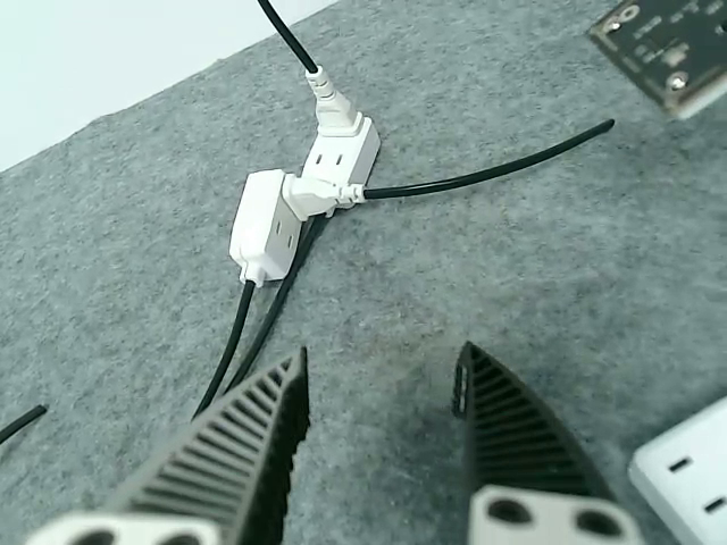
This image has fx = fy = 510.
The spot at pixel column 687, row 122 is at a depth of 9.3 inches.
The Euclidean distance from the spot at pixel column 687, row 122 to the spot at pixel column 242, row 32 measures 12.7 inches.
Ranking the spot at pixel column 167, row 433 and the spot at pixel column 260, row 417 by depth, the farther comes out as the spot at pixel column 167, row 433.
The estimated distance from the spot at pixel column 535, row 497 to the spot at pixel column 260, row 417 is 1.9 inches.
